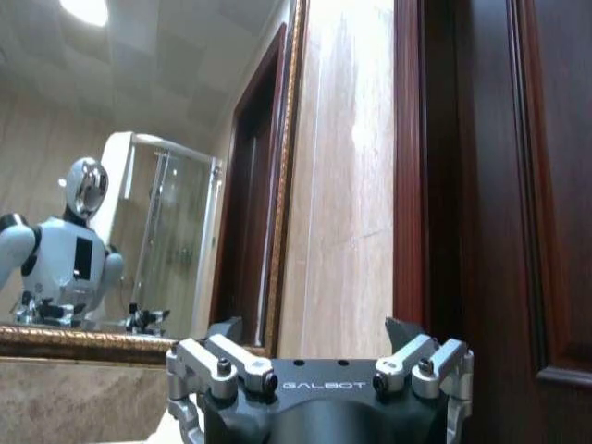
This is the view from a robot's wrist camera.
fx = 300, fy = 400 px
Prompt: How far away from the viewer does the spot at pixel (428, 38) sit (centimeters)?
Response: 68.5 cm

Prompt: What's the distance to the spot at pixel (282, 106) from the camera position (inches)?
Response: 42.9 in

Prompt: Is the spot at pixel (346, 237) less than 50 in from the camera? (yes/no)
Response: yes

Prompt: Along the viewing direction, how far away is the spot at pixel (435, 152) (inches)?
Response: 25.3 in

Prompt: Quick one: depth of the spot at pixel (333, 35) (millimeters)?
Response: 1022 mm

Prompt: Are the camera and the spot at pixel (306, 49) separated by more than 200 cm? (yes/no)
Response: no

